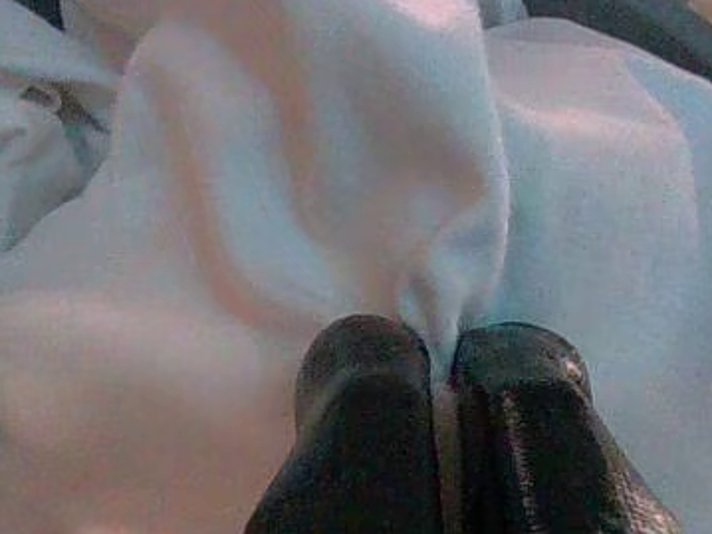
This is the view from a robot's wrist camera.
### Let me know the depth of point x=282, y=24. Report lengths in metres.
Somewhere near 0.107m.

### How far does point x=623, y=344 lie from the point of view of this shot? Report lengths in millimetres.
It's about 103mm away.

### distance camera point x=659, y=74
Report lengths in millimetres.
Somewhere near 145mm.

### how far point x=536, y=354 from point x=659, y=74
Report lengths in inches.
It's about 3.4in.

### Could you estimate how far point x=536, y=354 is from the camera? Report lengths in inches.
It's 3.2in away.

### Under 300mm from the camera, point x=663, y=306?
Yes

